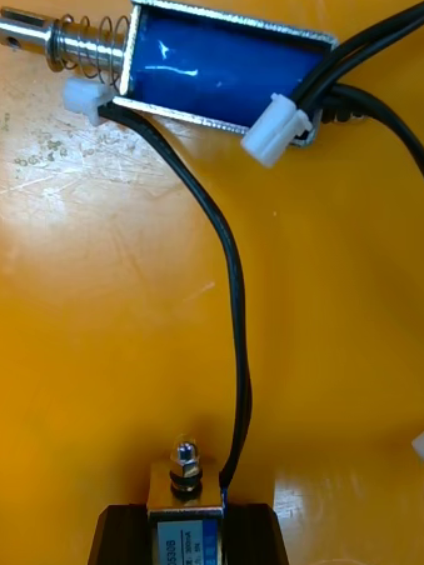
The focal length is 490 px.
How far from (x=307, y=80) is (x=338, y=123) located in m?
0.017

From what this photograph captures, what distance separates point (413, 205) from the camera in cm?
8.5

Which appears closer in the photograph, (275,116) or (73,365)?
(275,116)

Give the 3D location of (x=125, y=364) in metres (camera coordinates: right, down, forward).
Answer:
(-0.017, 0.016, 0.098)

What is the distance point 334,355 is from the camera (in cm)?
9.3

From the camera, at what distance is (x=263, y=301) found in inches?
3.61

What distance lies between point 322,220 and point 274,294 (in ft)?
0.052

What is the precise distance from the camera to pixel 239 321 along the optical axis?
0.291 feet

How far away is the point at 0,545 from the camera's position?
0.374 ft

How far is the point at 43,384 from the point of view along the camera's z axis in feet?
0.331

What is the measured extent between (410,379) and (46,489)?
0.266ft

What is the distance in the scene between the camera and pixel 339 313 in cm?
9.1

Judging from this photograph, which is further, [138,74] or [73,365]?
[73,365]

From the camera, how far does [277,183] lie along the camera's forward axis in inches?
3.38

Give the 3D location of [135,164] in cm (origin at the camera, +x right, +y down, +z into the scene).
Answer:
(-1.4, -2.1, 8.7)

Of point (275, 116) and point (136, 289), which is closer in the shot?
point (275, 116)

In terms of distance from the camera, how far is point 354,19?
0.078 metres

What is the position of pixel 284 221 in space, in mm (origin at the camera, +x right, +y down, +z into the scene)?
(13, -11, 88)

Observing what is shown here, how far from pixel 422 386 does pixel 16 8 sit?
0.325 feet

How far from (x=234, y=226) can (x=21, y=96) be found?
44 millimetres
